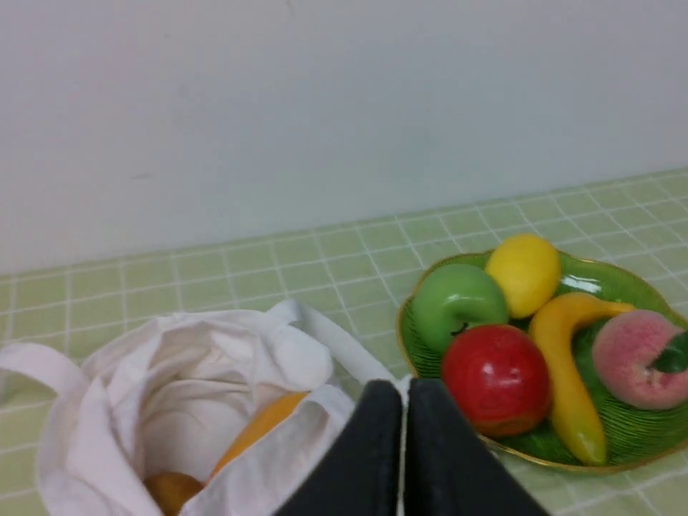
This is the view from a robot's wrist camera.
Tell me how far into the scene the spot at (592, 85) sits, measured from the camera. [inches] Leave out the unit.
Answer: 26.8
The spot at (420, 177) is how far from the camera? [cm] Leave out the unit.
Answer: 69.8
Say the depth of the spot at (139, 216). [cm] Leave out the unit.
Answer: 63.9
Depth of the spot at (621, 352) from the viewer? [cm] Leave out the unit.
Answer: 47.0
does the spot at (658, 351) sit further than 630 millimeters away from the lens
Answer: No
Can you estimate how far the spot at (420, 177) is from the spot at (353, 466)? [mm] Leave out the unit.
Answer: 630
